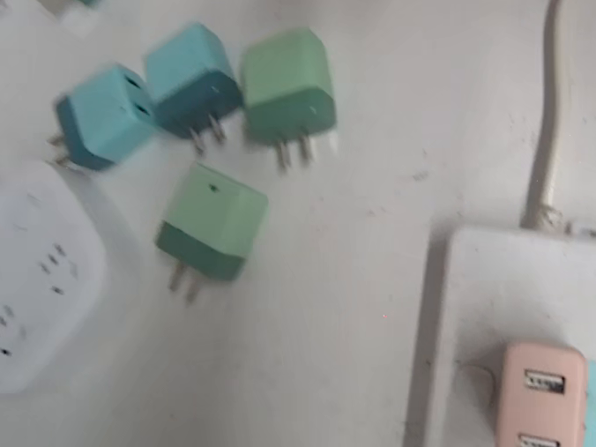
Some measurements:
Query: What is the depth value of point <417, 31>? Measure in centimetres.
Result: 29.5 cm.
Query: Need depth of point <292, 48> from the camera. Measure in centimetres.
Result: Somewhere near 29.7 cm.
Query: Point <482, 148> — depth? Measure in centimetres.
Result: The depth is 27.3 cm.
